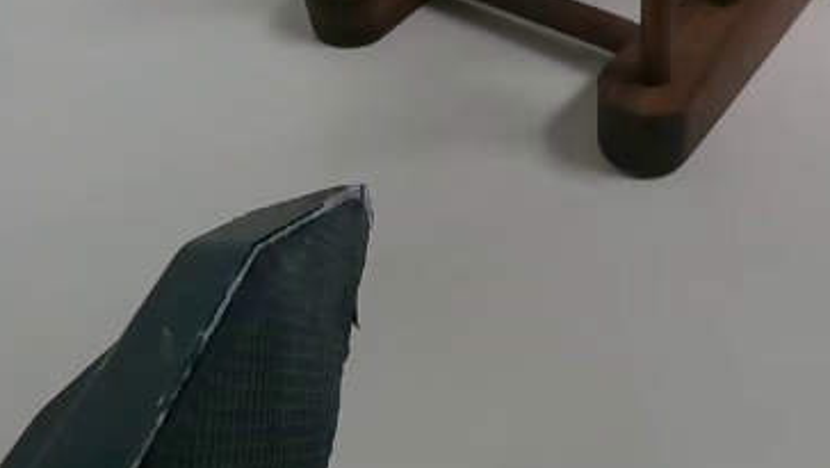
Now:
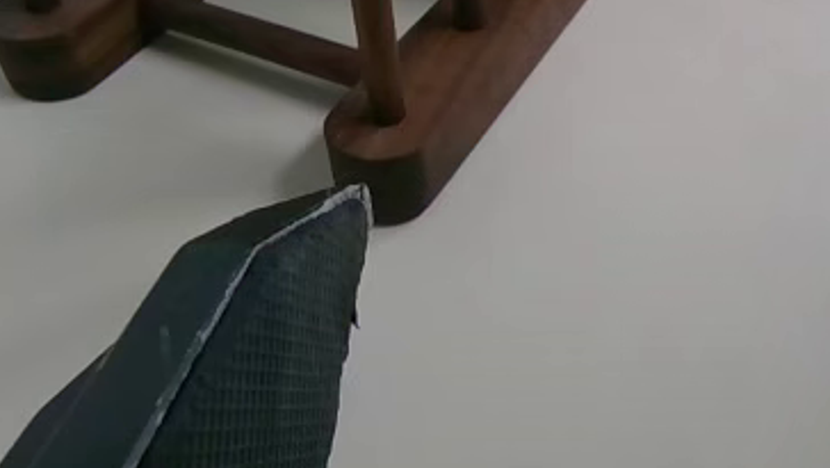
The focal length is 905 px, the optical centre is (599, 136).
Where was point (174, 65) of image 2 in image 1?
[449, 21]
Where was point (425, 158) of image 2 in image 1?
[688, 117]
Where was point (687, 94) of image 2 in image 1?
out of view
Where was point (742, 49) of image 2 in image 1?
out of view
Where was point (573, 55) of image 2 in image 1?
[816, 33]
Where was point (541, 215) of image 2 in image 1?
[789, 181]
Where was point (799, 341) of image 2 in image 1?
out of view
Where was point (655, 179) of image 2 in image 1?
out of view
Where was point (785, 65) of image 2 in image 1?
out of view
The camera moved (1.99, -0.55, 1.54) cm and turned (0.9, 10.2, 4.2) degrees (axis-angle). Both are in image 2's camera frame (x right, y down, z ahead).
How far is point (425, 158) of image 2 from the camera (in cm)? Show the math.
In image 1: (688, 117)
Lens distortion: small
Without the rotation = (688, 117) rotated by (-0.9, -10.2, -4.2) degrees = (525, 131)
Disparity in x = 525 - 425 = 100 px
Pixels from centre = 525 - 599 = -74 px
Depth = (focal length * move right - pixels from centre * move ahead) / disparity = (905 * 1.99 - (-74) * 1.54) / 100 = (1800.95 - (-113.96)) / 100 = 1914.91 / 100 = 19.1 cm
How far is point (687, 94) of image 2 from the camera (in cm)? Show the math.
In image 1: out of view, so can't triangulate
Depth by eye ≈ 23.4 cm
